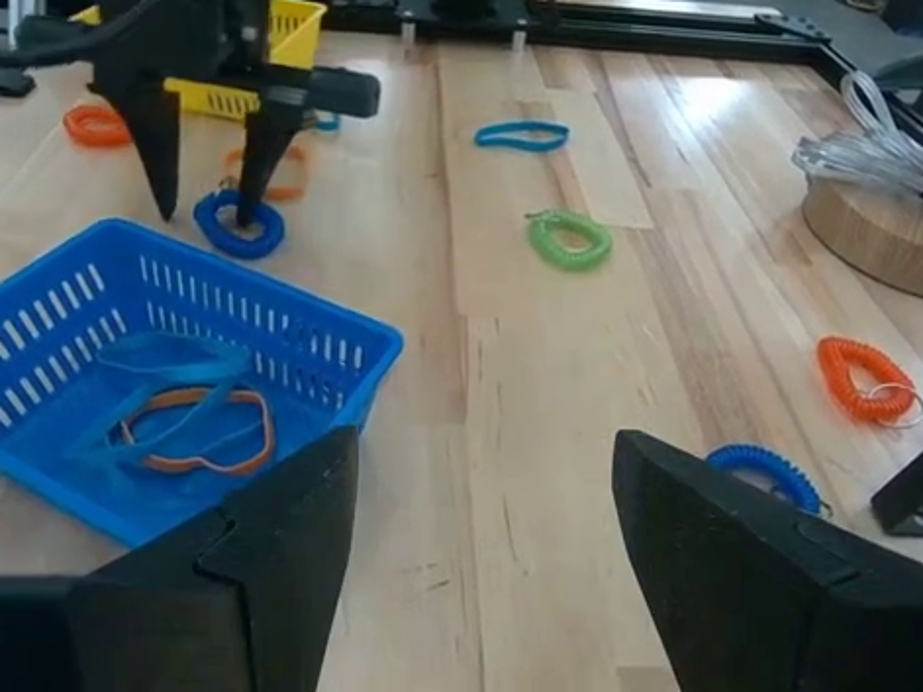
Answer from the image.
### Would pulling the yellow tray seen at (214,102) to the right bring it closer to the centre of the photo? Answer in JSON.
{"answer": "yes"}

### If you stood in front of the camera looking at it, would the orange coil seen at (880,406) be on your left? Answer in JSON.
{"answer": "yes"}

